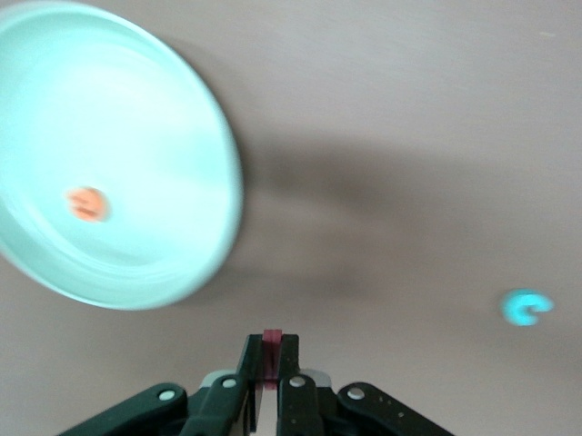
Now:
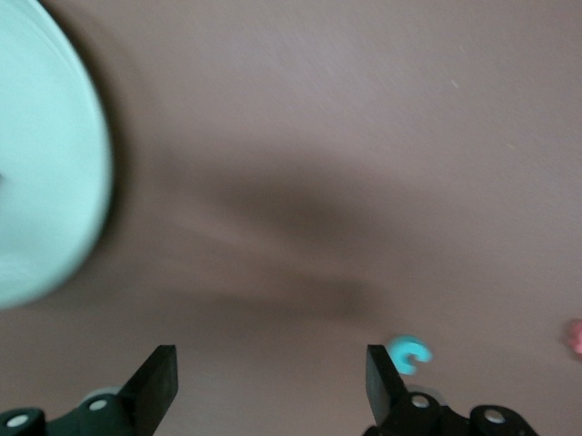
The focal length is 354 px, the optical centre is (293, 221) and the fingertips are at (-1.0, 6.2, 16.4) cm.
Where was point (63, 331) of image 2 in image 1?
[209, 321]
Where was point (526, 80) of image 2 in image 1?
out of view
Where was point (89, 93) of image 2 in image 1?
[215, 111]
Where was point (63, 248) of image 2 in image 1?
[209, 246]
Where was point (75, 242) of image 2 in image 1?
[219, 240]
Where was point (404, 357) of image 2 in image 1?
[522, 309]
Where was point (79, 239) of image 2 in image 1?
[221, 237]
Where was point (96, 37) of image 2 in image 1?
[208, 62]
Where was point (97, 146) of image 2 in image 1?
[226, 156]
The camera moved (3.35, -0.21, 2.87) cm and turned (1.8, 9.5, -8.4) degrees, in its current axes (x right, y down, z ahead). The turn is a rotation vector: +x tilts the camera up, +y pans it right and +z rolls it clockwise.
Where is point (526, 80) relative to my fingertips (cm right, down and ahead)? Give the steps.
In image 1: out of view, so can't triangulate
Depth by eye ≈ 18.8 cm
Right of the camera ≈ 12.5 cm
Down from the camera ≈ -7.6 cm
From the fingertips = (right, down, depth) - fingertips = (12.5, -7.6, 18.8) - (-1.0, 6.2, 16.4) = (13.5, -13.8, 2.4) cm
Between the fingers? no
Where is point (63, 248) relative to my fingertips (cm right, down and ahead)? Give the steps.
In image 1: (209, 246)
Lens distortion: small
With the camera's turn undone = (209, 246) rotated by (-1.8, -9.5, 8.4) degrees = (140, 241)
Shift in x = 140 - 63 = 77 px
Pixels from centre = 140 - 293 = -153 px
Depth = (focal length × move right - pixels from centre × move ahead) / shift = (354 × 3.35 - (-153) × 2.87) / 77 = (1185.9 - (-439.11)) / 77 = 1625.01 / 77 = 21.1 cm
Right of the camera ≈ -13.9 cm
Down from the camera ≈ 1.6 cm
From the fingertips = (right, down, depth) - fingertips = (-13.9, 1.6, 21.1) - (-1.0, 6.2, 16.4) = (-12.9, -4.6, 4.7) cm
Between the fingers? no
